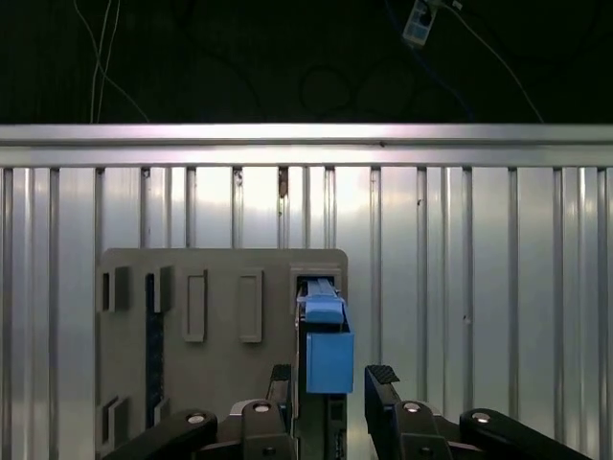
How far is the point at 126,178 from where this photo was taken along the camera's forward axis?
12.88 inches

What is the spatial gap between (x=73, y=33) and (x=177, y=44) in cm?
33.1

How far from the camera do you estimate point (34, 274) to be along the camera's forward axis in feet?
1.065

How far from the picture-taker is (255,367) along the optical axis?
0.314m

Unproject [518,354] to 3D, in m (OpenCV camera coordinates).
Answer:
(0.185, 0.103, 0.326)

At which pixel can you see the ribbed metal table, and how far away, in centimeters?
[479,287], 32.7 centimeters

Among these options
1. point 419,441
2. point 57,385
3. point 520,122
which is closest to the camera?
point 419,441

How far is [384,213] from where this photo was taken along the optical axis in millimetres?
328

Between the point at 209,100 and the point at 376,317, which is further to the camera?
the point at 209,100

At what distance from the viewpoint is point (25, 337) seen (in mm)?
324

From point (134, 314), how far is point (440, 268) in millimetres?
262

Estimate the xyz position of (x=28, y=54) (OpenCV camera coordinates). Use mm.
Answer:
(-858, -563, 1164)

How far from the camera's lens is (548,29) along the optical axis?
1.153 metres

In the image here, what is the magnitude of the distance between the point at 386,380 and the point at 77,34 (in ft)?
4.687

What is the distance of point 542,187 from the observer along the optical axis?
0.328 metres

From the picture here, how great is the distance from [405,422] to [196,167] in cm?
27.8

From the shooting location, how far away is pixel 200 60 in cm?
115.2

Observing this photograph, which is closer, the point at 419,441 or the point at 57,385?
the point at 419,441
